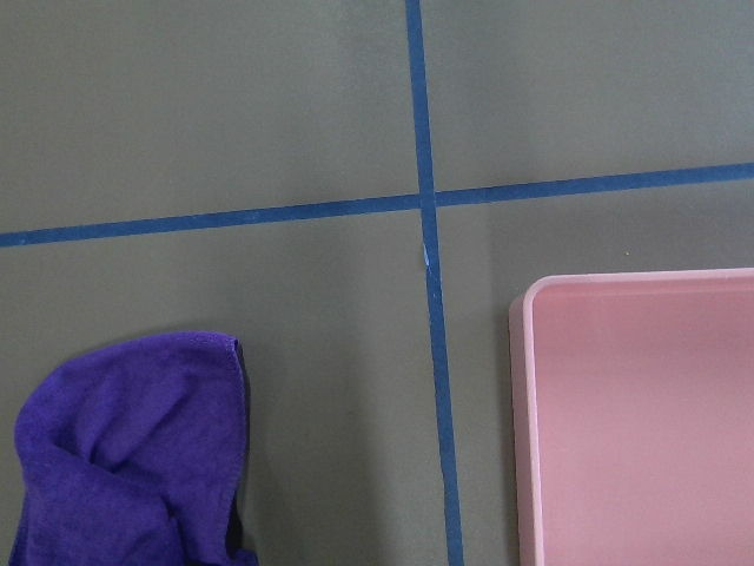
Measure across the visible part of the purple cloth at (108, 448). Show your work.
Real size: about 15.0 cm
Edge pixels: (17, 448), (246, 448)
Size in pixels = 246 - 17 = 229 px
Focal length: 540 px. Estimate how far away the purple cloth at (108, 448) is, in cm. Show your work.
Distance from the camera = focal length * real size / size in pixels = 540 * 15.0 / 229 = 35.4 cm
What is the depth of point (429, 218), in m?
0.37
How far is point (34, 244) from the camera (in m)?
0.39
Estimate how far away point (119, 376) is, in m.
0.38
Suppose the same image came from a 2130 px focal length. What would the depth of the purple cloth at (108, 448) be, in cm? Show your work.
Distance from the camera = focal length * real size / size in pixels = 2130 * 15.0 / 229 = 139.5 cm
